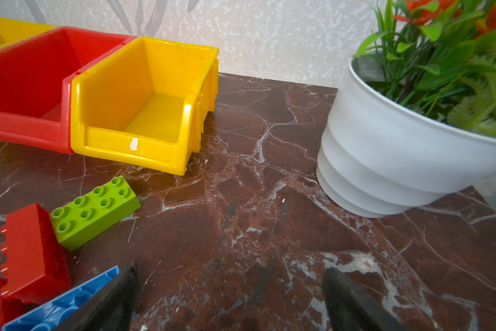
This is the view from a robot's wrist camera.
The lime green brick at (94, 213) is located 6 inches from the end effector's fingertips.
The plant pot at (387, 156) is located 5 inches from the end effector's fingertips.
The red bin at (22, 124) is located 10 inches from the end effector's fingertips.
The red brick at (36, 254) is located 6 inches from the end effector's fingertips.
